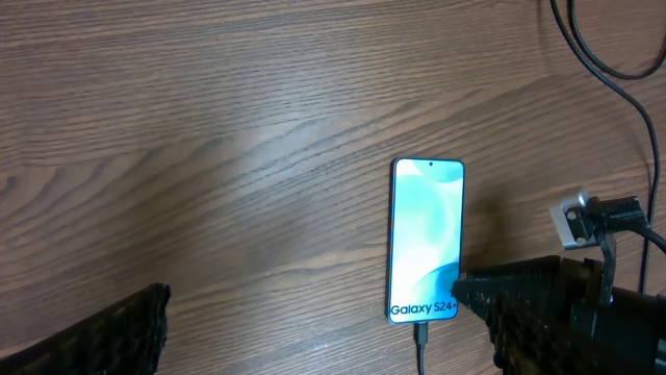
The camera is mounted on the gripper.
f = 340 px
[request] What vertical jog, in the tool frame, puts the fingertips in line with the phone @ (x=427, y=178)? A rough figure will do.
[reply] 61 millimetres down
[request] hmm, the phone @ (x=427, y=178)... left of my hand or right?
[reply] right
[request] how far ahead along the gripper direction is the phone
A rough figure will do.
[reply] about 222 millimetres
